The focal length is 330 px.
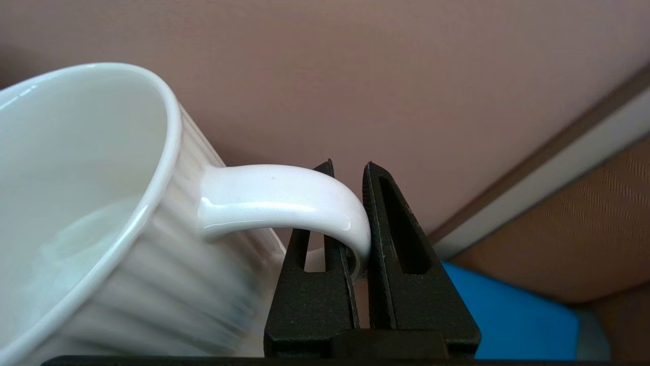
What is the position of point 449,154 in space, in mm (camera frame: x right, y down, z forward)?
(147, -36, 391)

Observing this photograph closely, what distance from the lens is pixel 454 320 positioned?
0.07 m

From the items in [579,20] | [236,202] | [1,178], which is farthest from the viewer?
[579,20]

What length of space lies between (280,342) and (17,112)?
0.362ft

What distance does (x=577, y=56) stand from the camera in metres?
0.28

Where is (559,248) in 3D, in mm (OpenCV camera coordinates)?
(309, 86, 428)

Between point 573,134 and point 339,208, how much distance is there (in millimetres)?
368

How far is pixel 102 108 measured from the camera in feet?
0.36

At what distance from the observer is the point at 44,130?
10.8cm

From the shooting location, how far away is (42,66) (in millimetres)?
309

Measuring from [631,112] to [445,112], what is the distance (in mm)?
165

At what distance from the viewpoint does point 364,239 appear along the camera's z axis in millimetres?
88

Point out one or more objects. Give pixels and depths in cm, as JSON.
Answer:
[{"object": "wide white cup", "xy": [75, 203], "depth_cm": 12.3}]

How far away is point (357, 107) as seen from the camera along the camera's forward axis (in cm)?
33.7

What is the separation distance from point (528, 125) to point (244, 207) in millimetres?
364

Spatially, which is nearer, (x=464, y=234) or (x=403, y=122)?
(x=403, y=122)

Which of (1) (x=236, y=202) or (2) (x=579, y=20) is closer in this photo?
(1) (x=236, y=202)

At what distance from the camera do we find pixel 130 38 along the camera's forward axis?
28.1 cm
